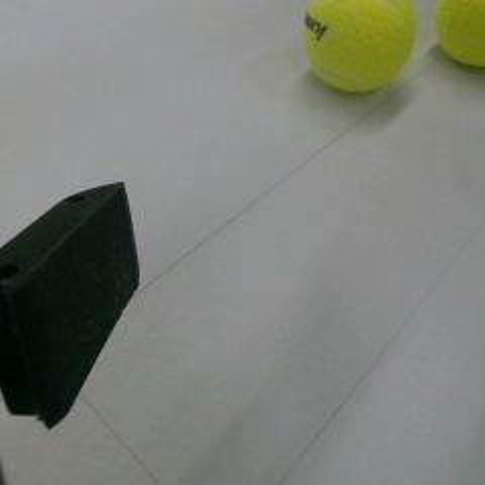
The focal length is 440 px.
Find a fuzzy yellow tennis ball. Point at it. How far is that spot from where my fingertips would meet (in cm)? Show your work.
Where the fingertips would meet: pixel (317, 223), depth: about 10.8 cm
Fuzzy yellow tennis ball: pixel (360, 31), depth: about 23.1 cm
Forward = object depth - fingertip depth = 23.1 - 10.8 = 12.3 cm
Right of the fingertips: about 2.8 cm
Down from the fingertips: about -10.7 cm
Straight-line distance = sqrt(forward^2 + right^2 + down^2) = sqrt(12.3^2 + 2.8^2 + (-10.7)^2) = 16.5 cm
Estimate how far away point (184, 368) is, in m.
0.165
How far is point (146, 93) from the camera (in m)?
0.262
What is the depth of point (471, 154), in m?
0.253
